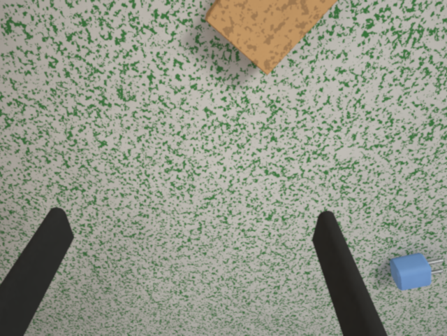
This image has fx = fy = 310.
depth of the charger at (413, 271):
33.1cm
lens-to-point (129, 100) distance:
24.0cm
point (150, 105) compared to point (126, 273), nearer:
Point (150, 105)
depth reading for point (235, 247):
34.1cm
